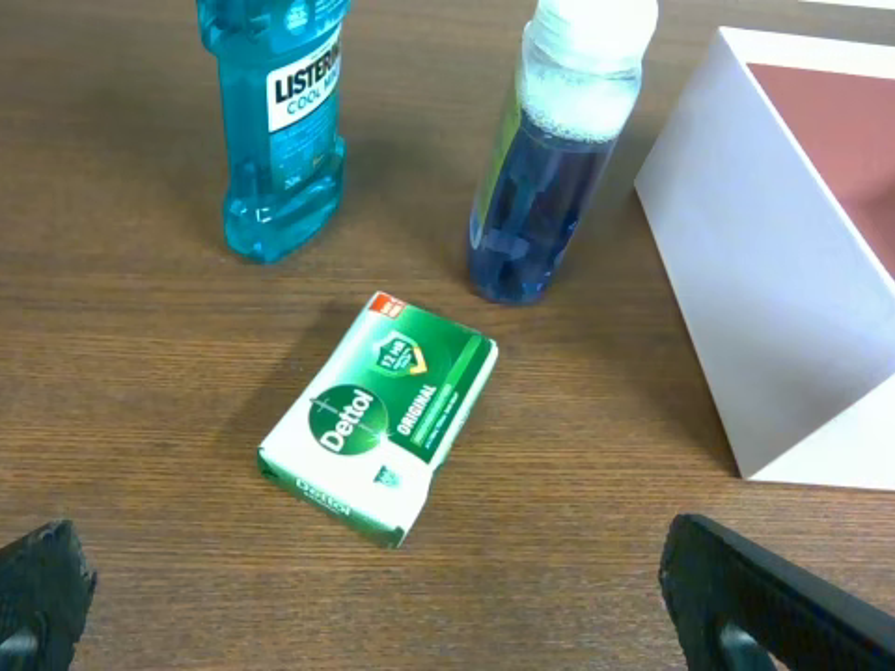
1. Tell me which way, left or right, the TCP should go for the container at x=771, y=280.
right
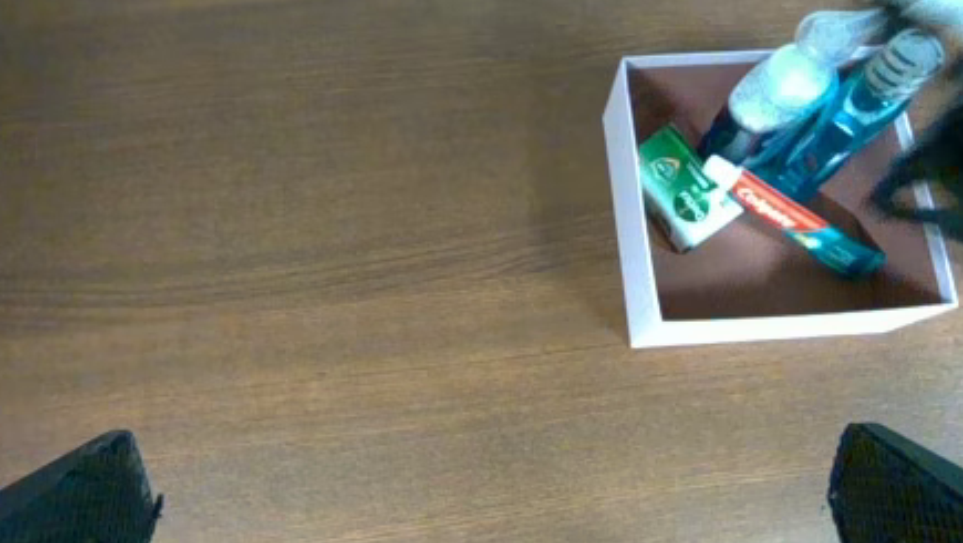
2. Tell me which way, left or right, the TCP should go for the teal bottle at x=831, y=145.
right
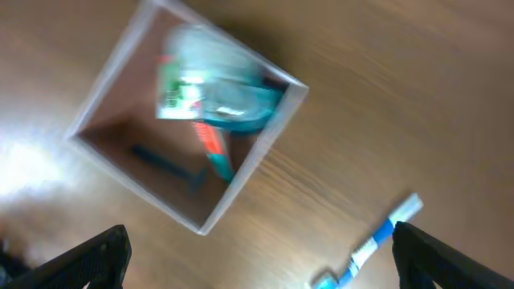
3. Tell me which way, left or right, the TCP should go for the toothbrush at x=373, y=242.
right
